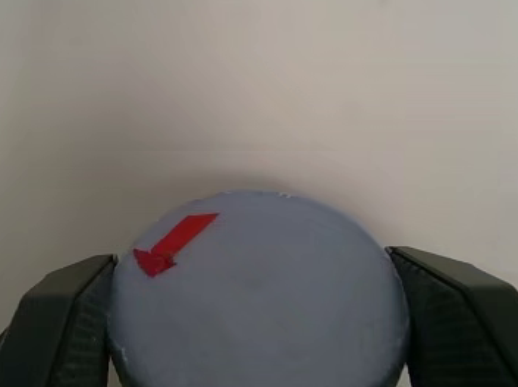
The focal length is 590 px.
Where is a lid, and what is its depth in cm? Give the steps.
Pixel: (257, 324)
Edge pixels: (107, 321), (408, 332)
Size in the image = √((408 − 107)² + (332 − 321)²) = 301 px
Physical size ≈ 4.4 cm
Depth = focal length × physical size ÷ size in the image = 590 × 4.4 ÷ 301 = 8.6 cm
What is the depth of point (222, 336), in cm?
8.2
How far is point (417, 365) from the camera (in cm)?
8.8
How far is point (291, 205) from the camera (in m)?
0.099
